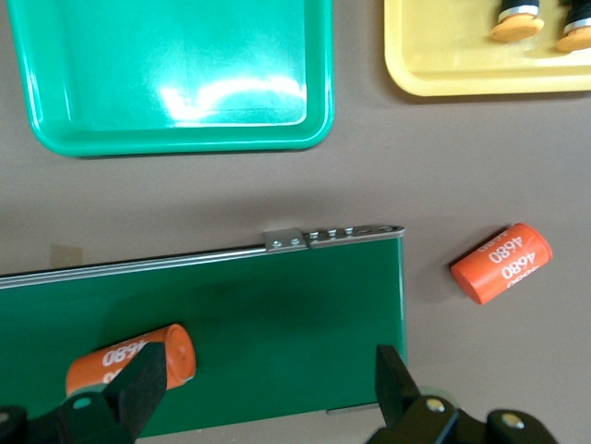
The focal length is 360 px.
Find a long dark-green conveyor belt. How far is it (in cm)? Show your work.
Pixel: (278, 295)
Edge pixels: (192, 254), (217, 426)
Size in the image = sqrt((217 - 192)**2 + (426 - 254)**2) = 174 px
True size ~ 15.3 cm
Distance = focal length * true size / size in the image = 360 * 15.3 / 174 = 31.7 cm
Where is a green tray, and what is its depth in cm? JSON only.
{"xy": [174, 55], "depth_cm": 31.1}
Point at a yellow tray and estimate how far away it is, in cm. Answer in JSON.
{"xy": [435, 78], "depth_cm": 31.7}
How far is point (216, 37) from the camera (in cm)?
31.1
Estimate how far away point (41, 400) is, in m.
0.291
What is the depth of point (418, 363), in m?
0.396
